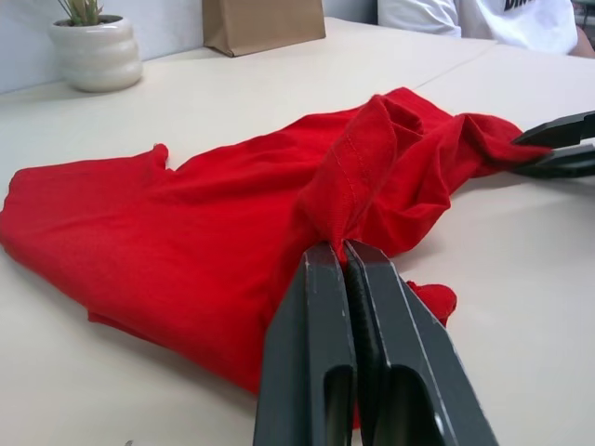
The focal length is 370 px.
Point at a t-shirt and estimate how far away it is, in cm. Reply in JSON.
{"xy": [540, 25], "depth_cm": 81.5}
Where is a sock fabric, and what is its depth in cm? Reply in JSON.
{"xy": [180, 259], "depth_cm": 20.8}
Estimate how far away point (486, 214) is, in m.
0.264
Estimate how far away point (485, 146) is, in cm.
28.2
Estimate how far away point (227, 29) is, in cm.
58.8
